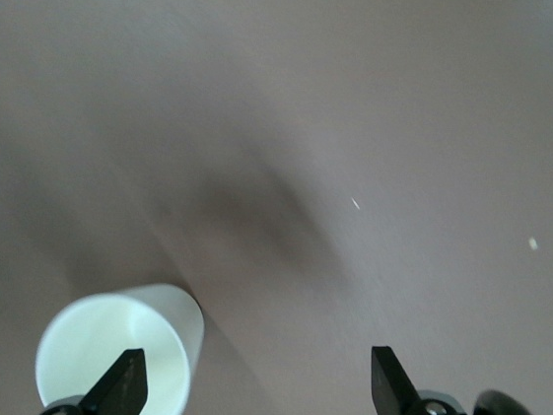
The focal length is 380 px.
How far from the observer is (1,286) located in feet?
0.867

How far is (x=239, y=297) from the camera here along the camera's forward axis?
260mm

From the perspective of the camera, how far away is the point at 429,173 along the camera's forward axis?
25.8cm

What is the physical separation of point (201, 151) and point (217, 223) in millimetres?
50

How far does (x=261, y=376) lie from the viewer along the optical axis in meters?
0.259

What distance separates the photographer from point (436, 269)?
0.258 metres

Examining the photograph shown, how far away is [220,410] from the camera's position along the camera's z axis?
0.853 ft

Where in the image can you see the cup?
[113,354]

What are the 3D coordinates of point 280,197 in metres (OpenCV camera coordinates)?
(0.003, -0.007, 0.260)

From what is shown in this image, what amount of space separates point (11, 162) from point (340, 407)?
28.3 cm

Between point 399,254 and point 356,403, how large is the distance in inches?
4.20

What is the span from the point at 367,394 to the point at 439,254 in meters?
0.108

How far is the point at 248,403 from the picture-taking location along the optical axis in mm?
260

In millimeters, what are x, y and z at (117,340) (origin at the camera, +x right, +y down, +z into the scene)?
(-104, 87, 248)

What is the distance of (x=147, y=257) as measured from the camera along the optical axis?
10.32 inches
